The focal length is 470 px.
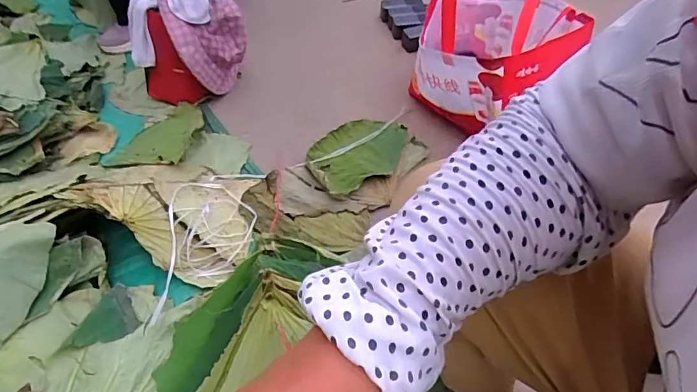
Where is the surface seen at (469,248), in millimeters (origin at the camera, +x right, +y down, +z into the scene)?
(71, 32, 284)

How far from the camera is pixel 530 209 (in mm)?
297

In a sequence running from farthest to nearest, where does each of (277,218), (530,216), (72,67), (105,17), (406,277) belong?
1. (105,17)
2. (72,67)
3. (277,218)
4. (530,216)
5. (406,277)

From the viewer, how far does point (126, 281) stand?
37.20 inches

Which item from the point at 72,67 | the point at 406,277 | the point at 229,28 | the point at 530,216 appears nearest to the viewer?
the point at 406,277

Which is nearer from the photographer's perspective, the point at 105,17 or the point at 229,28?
the point at 229,28

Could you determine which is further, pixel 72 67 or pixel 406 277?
pixel 72 67

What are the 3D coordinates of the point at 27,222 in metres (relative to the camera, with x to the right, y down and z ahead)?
(-0.560, 0.047, 0.779)

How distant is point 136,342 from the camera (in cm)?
78.0

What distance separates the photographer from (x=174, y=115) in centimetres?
136.7

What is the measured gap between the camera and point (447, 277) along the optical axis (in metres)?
0.276

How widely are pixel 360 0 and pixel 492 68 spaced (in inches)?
36.80

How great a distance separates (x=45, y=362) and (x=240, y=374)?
0.352 metres

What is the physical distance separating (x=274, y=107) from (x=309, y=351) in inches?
51.88

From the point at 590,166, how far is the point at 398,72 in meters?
1.352

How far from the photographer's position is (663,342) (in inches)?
11.47

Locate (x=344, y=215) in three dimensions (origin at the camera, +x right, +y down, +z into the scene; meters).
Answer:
(-0.010, 0.043, 1.014)

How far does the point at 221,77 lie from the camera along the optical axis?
1367 mm

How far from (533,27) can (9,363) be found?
1.240 m

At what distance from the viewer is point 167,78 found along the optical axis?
1384 mm

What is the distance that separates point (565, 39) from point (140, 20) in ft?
3.522

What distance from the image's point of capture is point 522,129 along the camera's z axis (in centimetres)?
31.8

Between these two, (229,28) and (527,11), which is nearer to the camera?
(527,11)
